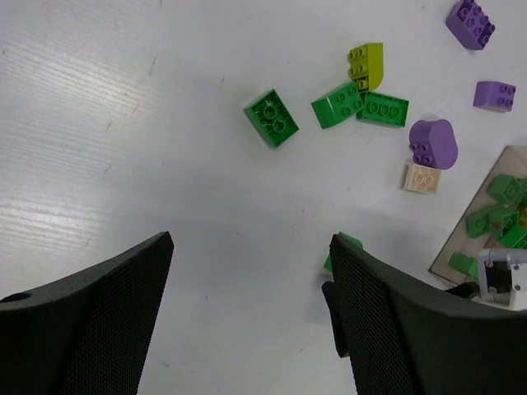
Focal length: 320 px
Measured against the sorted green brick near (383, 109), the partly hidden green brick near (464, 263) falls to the right in the image.
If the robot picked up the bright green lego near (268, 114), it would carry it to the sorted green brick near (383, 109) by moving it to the right in the frame.
